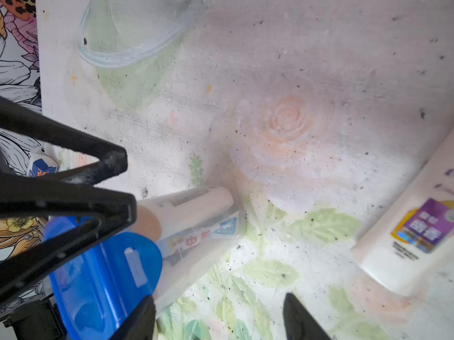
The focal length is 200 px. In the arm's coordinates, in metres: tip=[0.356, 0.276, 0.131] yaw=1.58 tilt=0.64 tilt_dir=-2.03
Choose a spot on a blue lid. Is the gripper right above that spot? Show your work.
Blue lid: pixel (101, 283)
Going straight down, the gripper lands at: (288, 224)
Offset right in the image: about -0.052 m
Offset up in the image: about 0.004 m
Image right, in the arm's axes = (cos(yaw), sin(yaw)) = (cos(1.58), sin(1.58)) = (-0.009, 1.000)
Image up, in the arm's axes = (-sin(yaw), cos(yaw)) = (-1.000, -0.009)
Move = offset right * image right + offset up * image up = -0.052 * (-0.009, 1.000) + 0.004 * (-1.000, -0.009) = (-0.004, -0.052) m
Goal = tip + move = (0.356, 0.276) + (-0.004, -0.052) = (0.352, 0.224) m
Length of the move = sqrt((-0.004)^2 + (-0.052)^2) = 0.052 m
Lined up (within 0.02 m)? 0.052 >= 0.02, so no
